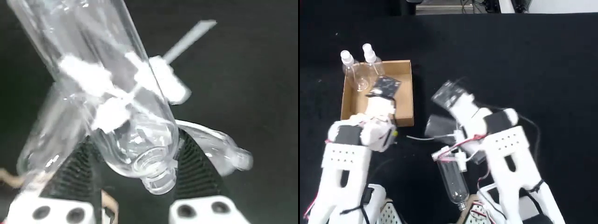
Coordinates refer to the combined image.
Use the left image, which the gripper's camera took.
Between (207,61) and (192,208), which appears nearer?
(192,208)

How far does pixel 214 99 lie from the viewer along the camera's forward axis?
0.202 meters

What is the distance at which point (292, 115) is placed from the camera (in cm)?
21.5

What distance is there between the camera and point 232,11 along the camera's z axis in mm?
180

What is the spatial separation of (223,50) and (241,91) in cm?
4.4

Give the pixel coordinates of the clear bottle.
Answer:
(130,140)

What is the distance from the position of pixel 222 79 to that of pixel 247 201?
148 mm

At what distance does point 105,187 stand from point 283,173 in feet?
0.645

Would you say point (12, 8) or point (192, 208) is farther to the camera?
point (12, 8)

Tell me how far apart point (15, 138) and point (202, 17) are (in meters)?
0.200

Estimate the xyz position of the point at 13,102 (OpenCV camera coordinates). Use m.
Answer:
(-0.117, -0.007, 0.187)

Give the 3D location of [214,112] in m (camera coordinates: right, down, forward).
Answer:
(0.066, 0.002, 0.206)

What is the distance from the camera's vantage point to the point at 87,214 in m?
0.075

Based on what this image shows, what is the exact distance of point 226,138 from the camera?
213 millimetres

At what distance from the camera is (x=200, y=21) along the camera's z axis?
0.180 metres

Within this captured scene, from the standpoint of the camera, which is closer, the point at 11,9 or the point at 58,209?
the point at 58,209

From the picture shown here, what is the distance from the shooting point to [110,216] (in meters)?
0.220

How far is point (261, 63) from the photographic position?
0.195 meters
